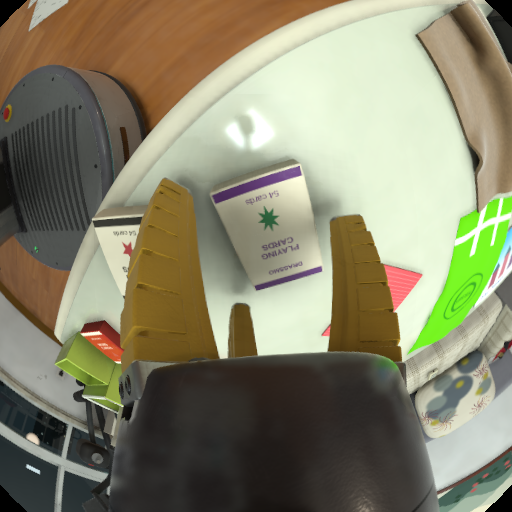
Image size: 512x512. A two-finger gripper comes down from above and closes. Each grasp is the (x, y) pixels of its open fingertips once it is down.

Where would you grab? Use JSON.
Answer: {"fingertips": [[222, 243], [323, 210]]}

